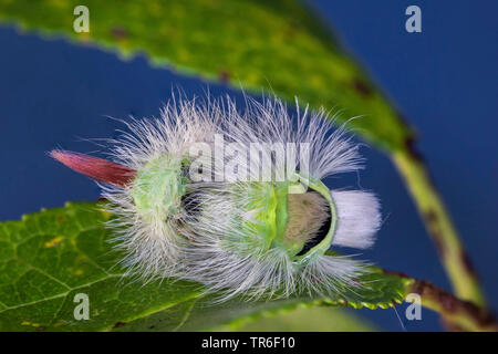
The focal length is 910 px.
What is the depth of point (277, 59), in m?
0.10
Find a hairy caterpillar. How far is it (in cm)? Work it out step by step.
Pixel: (235, 198)
Edge pixels: (51, 154), (379, 225)
Size in the image = √((379 − 51)² + (225 − 154)²) = 336 px
True size ≈ 3.2 cm
Depth = focal length × true size ÷ size in the image = 910 × 3.2 ÷ 336 = 8.7 cm
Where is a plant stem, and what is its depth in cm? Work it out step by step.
Pixel: (439, 226)
Edge pixels: (403, 151), (478, 304)
Size in the image = √((478 − 403)² + (304 − 151)²) = 170 px
True size ≈ 1.9 cm
Depth = focal length × true size ÷ size in the image = 910 × 1.9 ÷ 170 = 10.2 cm
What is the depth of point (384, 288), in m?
0.08
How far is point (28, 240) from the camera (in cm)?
8.2
